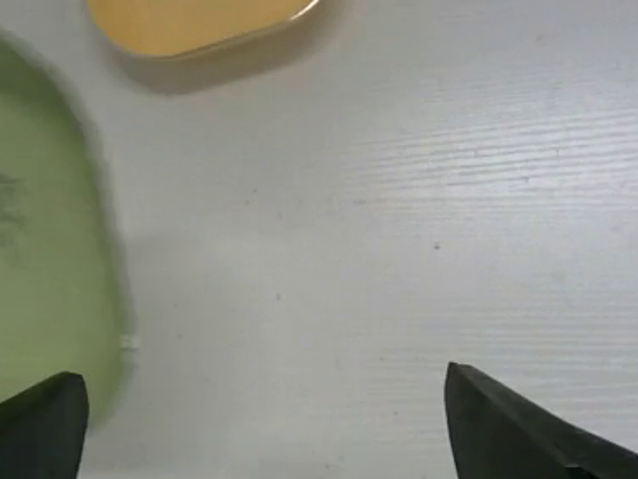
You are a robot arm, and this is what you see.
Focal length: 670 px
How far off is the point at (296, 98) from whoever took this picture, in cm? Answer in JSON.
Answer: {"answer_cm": 36.5}
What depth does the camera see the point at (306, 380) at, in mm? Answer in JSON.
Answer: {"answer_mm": 347}
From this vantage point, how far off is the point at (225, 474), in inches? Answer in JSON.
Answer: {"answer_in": 13.7}
